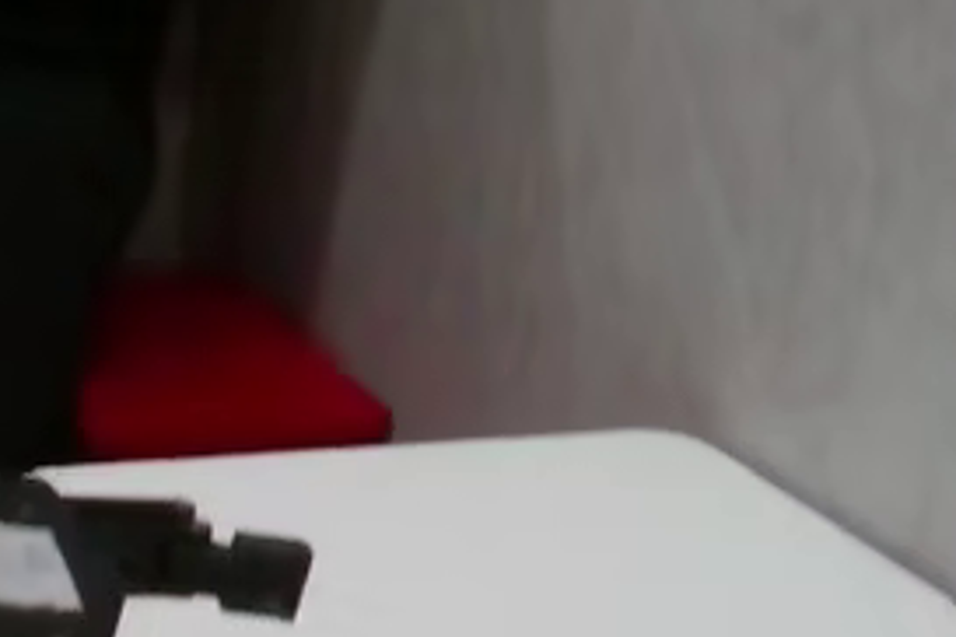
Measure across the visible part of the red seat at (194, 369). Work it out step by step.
True span ≈ 16.8 cm
Edges: (89, 369), (337, 369)
Span in the image = 337 - 89 = 248 px
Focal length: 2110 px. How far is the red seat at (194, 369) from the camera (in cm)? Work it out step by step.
Depth = focal length × true span / span in the image = 2110 × 16.8 / 248 = 142.9 cm
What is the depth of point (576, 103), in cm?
110.6
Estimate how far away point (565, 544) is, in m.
0.855
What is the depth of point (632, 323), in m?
1.073
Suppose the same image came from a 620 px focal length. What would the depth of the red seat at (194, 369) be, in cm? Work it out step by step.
Depth = focal length × true span / span in the image = 620 × 16.8 / 248 = 42.0 cm
